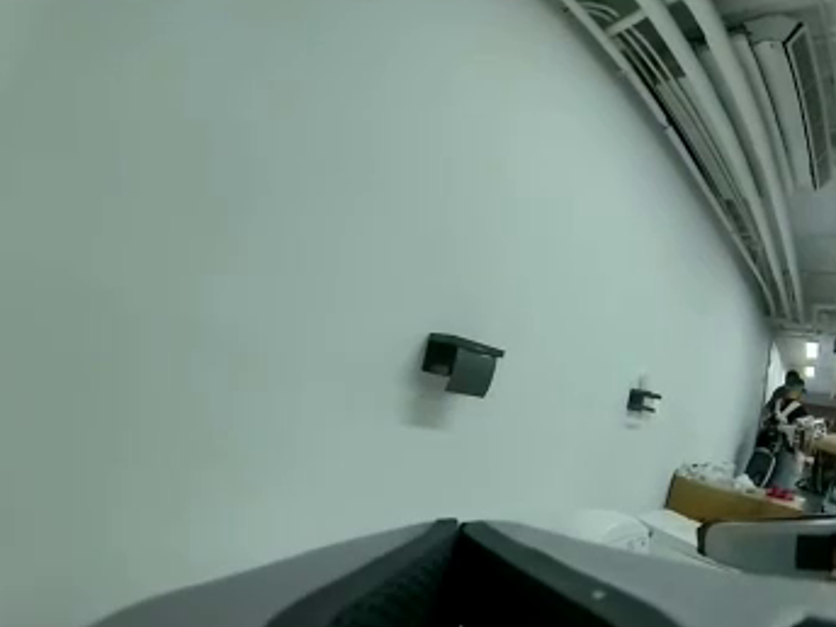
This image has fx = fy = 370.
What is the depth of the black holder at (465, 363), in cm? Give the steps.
Real span ≈ 18.1 cm
Opposite edges: (423, 353), (493, 377)
Span in pixels = √((493 - 423)² + (377 - 353)²) = 74 px
Distance = focal length × real span / span in pixels = 370 × 18.1 / 74 = 90.5 cm
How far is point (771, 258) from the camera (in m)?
2.729
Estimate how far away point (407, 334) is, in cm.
88.2
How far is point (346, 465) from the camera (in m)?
0.805
